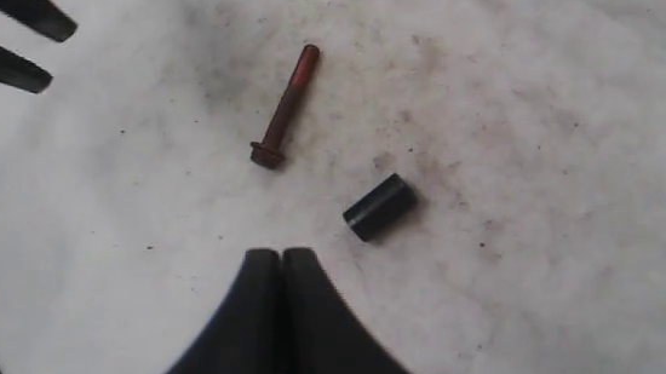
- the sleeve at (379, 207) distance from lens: 28.0 cm
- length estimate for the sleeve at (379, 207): 3.4 cm
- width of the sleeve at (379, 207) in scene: 1.7 cm
